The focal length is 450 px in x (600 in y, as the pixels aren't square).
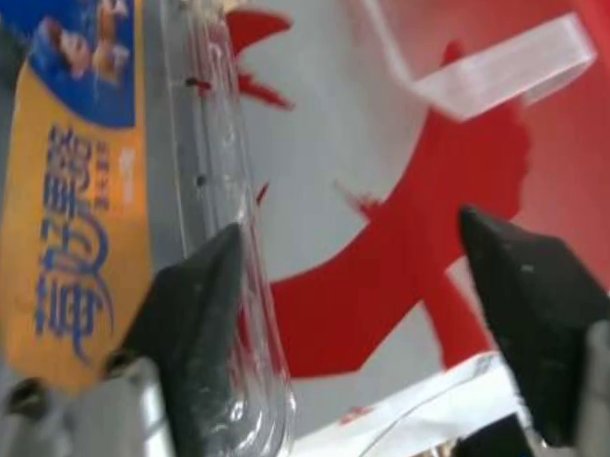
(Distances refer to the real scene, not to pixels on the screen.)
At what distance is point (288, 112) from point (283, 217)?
0.062m

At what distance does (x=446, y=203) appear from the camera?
0.266m

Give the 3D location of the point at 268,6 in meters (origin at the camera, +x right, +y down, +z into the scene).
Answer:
(-0.032, -0.141, 0.376)

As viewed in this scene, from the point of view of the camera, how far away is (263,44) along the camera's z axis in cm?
36.0

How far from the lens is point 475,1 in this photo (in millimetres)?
293

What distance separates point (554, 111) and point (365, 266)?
0.130m

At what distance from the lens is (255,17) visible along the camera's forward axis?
37.8cm

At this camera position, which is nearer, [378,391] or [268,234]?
[378,391]

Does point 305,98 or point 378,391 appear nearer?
point 378,391

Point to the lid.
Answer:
(73, 181)

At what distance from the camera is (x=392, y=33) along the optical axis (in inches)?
12.29

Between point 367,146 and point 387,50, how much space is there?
0.057 meters

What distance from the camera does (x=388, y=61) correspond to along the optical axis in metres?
0.306

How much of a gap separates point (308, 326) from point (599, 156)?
0.599 ft

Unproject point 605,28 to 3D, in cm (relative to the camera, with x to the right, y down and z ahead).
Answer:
(17.6, -8.8, 25.4)

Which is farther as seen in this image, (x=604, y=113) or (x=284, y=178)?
(x=284, y=178)

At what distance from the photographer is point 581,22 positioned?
26.0 centimetres

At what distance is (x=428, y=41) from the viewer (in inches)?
11.74
